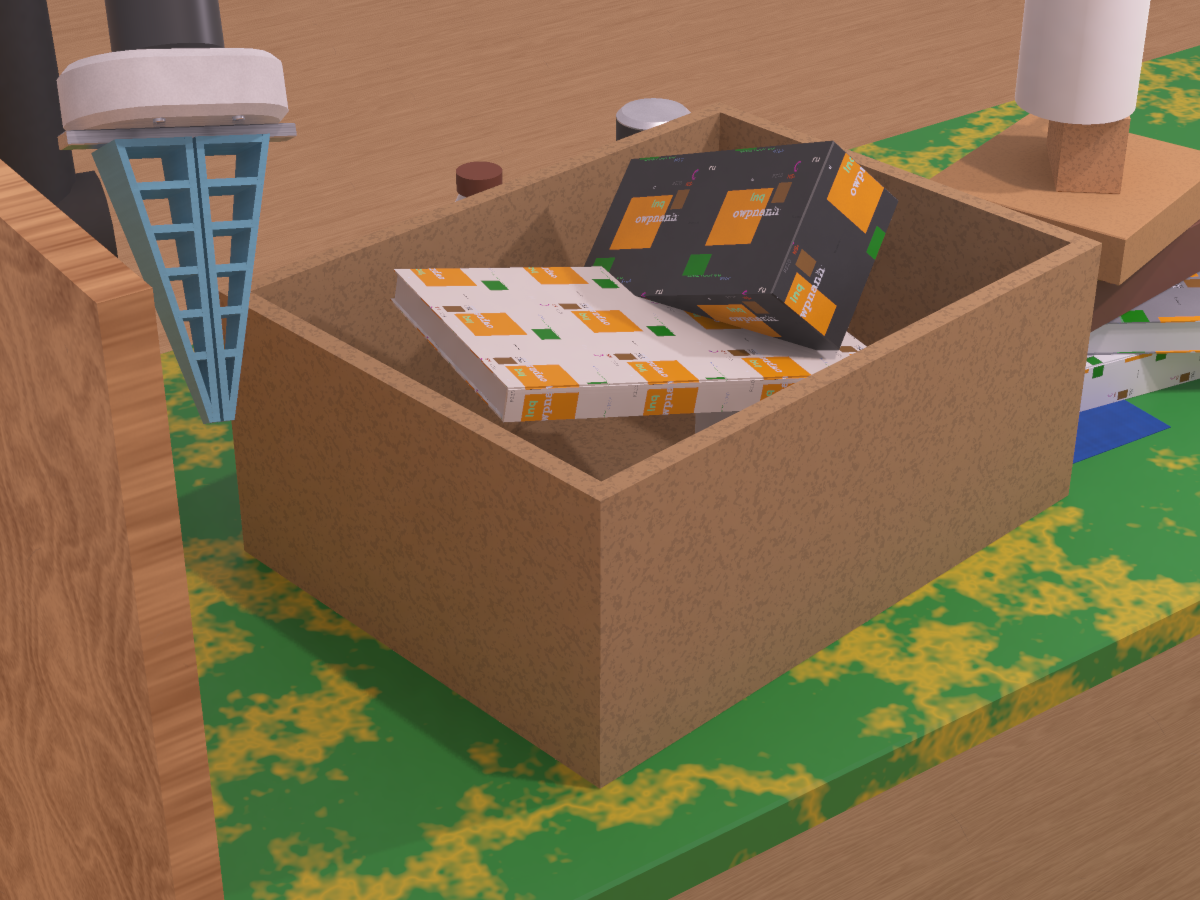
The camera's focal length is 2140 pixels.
**In terms of depth, which comes first from the camera: the book at [593, 345] or pixel [56, 743]?
[a] pixel [56, 743] [b] the book at [593, 345]**
a

**Estimate, in the real 3D scene, the distance from the book at [593, 345] to the box at [750, 237].
[a] 0.1 meters [b] 0.2 meters**
a

**I need the actual distance from pixel [141, 139] to pixel [406, 39], not the on-screen one.
[a] 3.6 meters [b] 6.2 meters**
a

**Pixel [406, 39] vs pixel [141, 139]: how much deeper into the scene is the first?
[a] 1.2 meters [b] 2.0 meters [c] 3.5 meters [d] 6.1 meters**
c

**How far from the camera would you say the box at [750, 237] is?
[a] 2.3 meters [b] 1.2 meters [c] 4.6 meters [d] 9.1 meters**
b

**I'd like to know the distance between pixel [56, 743] and pixel [847, 830].
[a] 2.3 meters [b] 1.5 meters [c] 3.5 meters**
b

**What's the depth of pixel [1105, 297] in this frame?
[a] 1.4 meters [b] 0.7 meters**
a

**How far from the camera would you say pixel [1178, 226] is?
[a] 1.4 meters [b] 0.8 meters**
a

